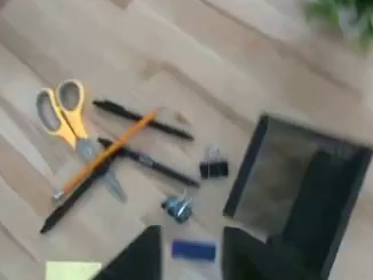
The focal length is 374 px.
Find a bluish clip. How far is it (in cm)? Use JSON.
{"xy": [177, 209], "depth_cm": 44.1}
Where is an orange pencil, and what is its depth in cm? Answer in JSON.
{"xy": [105, 152], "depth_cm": 46.5}
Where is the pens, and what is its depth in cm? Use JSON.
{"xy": [167, 129], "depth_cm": 46.2}
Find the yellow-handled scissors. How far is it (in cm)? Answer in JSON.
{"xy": [64, 112], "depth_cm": 49.7}
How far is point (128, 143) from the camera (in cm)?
47.5
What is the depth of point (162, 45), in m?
0.483
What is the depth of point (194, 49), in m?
0.472
